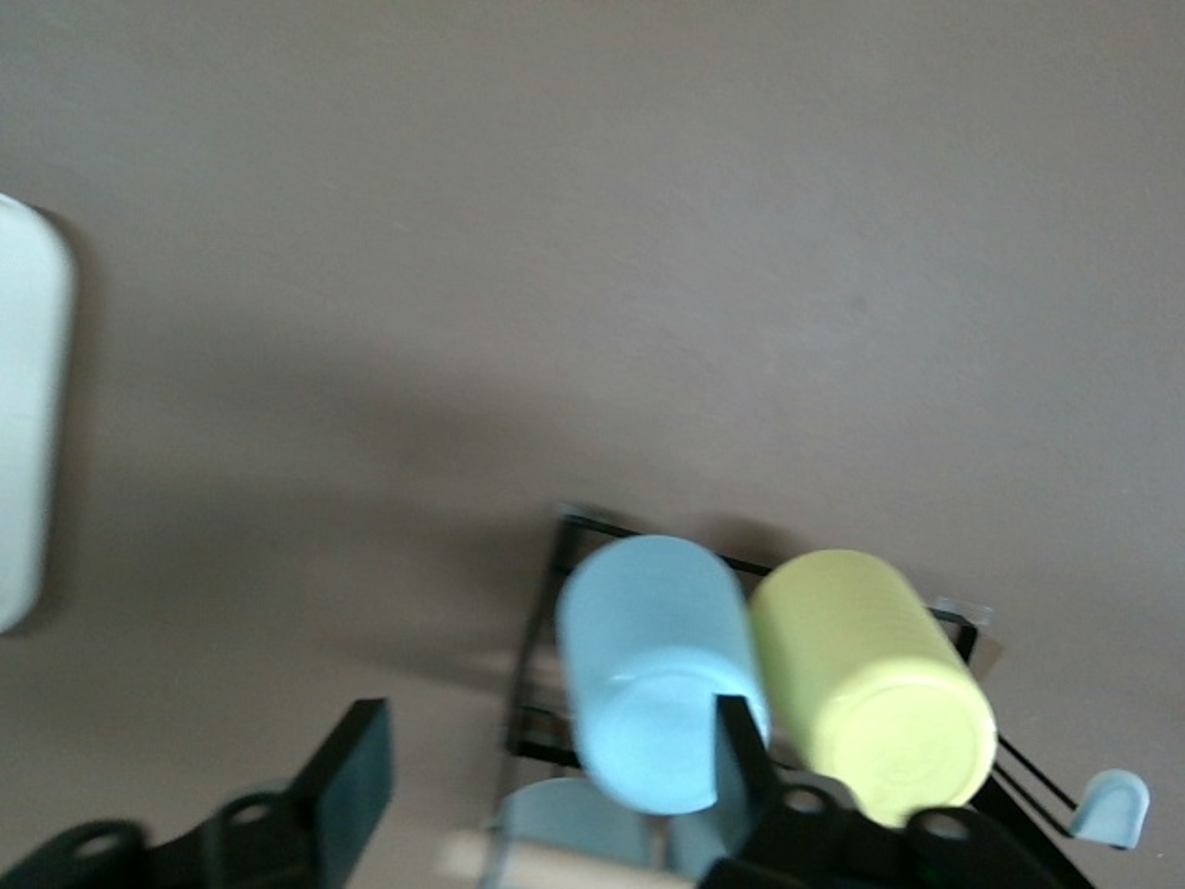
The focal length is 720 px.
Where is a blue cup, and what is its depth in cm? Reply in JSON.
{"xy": [647, 676], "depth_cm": 21.8}
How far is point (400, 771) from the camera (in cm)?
39.0
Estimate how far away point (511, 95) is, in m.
0.335
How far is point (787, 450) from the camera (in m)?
0.369
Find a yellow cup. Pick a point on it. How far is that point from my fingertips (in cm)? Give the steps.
Where the fingertips would meet: pixel (553, 724), depth ≈ 16.4 cm
Yellow cup: pixel (871, 688), depth ≈ 22.0 cm
Forward = object depth − fingertip depth = 22.0 − 16.4 = 5.6 cm
Right of the fingertips ≈ 9.5 cm
Down from the fingertips ≈ 1.0 cm
Straight-line distance = √(forward² + right² + down²) = √(5.6² + 9.5² + 1.0²) = 11.1 cm
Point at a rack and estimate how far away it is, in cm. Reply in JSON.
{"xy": [547, 632], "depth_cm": 37.8}
